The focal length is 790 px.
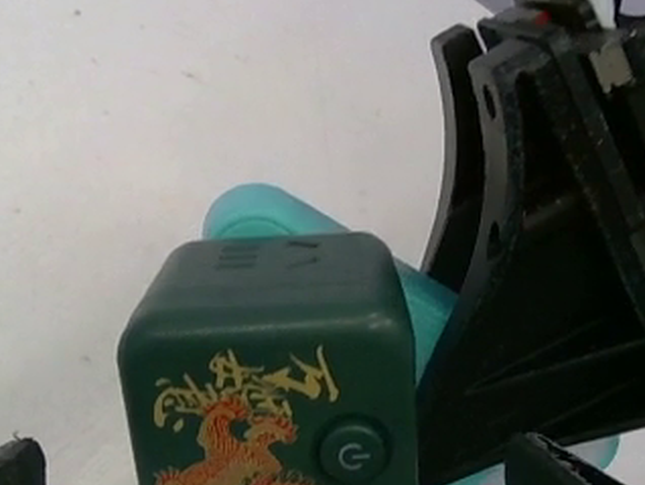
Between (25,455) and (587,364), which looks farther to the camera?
(587,364)

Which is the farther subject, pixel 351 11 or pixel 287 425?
pixel 351 11

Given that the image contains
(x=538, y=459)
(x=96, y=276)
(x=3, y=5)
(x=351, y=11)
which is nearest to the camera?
(x=538, y=459)

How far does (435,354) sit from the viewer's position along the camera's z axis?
208 millimetres

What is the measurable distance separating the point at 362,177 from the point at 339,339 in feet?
1.256

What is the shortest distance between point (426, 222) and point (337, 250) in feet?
1.134

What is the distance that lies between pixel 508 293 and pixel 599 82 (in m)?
0.054

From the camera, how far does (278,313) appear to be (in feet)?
0.464

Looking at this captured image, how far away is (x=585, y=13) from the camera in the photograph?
178 millimetres

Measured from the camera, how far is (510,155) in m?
0.175

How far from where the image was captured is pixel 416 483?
0.488 ft

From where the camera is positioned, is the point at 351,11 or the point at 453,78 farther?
the point at 351,11

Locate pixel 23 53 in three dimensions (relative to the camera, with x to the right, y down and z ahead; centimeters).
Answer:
(-17.9, -11.2, 48.4)

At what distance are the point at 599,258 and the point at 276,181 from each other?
31.8 cm

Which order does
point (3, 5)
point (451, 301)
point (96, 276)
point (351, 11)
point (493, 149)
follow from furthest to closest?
point (351, 11) > point (3, 5) > point (96, 276) > point (451, 301) > point (493, 149)

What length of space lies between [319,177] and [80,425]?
0.219m

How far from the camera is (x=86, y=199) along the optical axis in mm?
439

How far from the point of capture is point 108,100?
48.5cm

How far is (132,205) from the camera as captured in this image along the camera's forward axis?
17.60 inches

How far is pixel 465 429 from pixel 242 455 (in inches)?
3.28

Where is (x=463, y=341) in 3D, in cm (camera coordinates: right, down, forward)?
(3.6, 2.5, 19.9)

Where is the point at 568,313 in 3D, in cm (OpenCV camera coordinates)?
(6.2, 1.8, 19.7)

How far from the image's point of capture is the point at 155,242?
1.434 ft
